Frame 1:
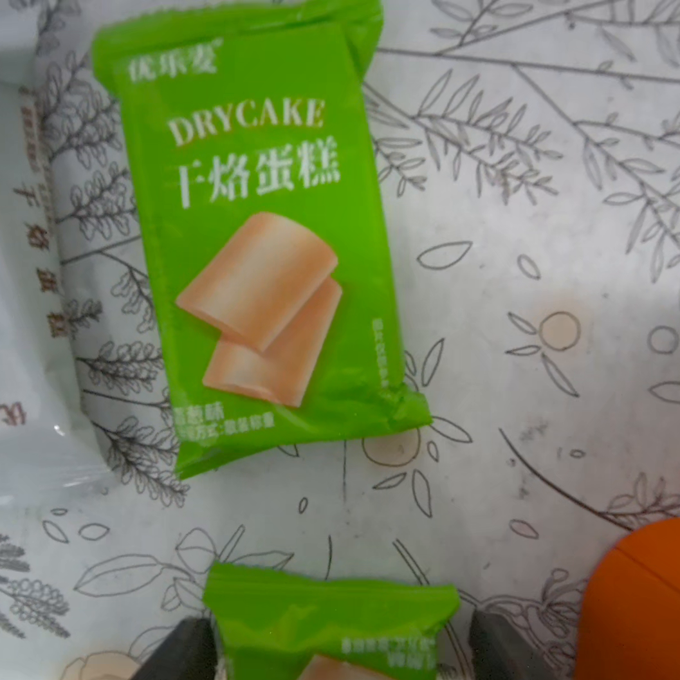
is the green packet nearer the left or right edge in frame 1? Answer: Left.
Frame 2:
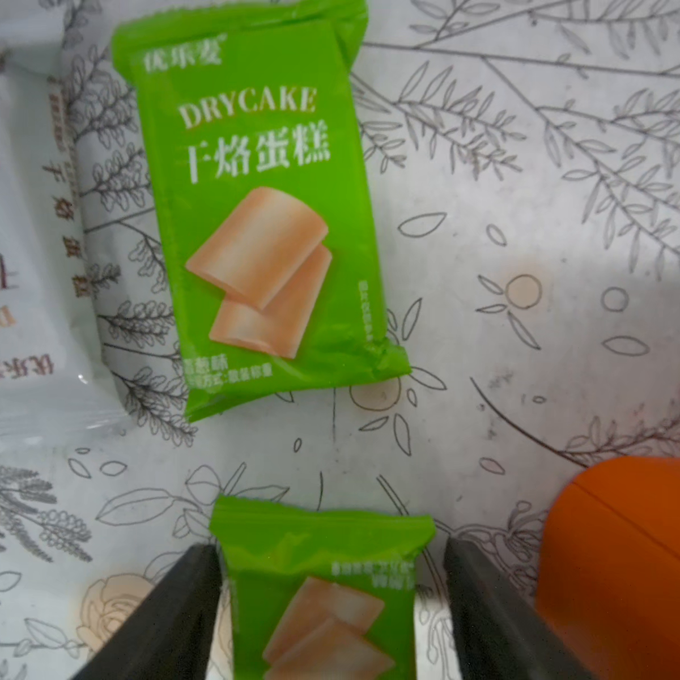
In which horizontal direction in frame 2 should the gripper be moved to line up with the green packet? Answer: Left.
